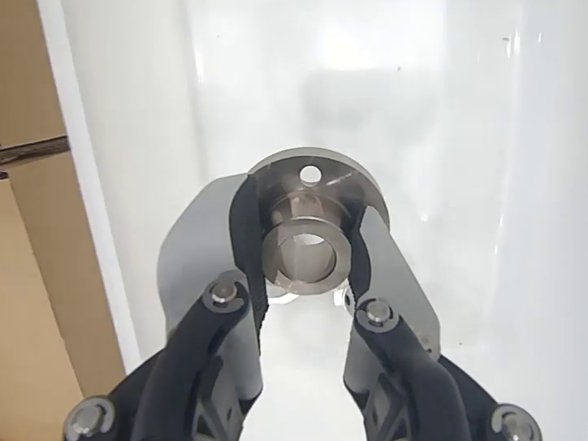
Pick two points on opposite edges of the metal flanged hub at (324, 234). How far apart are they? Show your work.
True size ≈ 4.8 cm
Opposite edges: (313, 149), (332, 289)
Size in the image = √((332 − 313)² + (289 − 149)²) = 141 px
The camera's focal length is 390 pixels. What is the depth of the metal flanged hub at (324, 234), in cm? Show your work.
Distance from the camera = focal length × true size ÷ size in the image = 390 × 4.8 ÷ 141 = 13.3 cm
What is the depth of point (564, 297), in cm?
22.8
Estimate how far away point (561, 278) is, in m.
0.225
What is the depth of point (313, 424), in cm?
29.1
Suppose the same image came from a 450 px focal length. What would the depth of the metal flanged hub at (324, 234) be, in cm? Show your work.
Distance from the camera = focal length × true size ÷ size in the image = 450 × 4.8 ÷ 141 = 15.3 cm
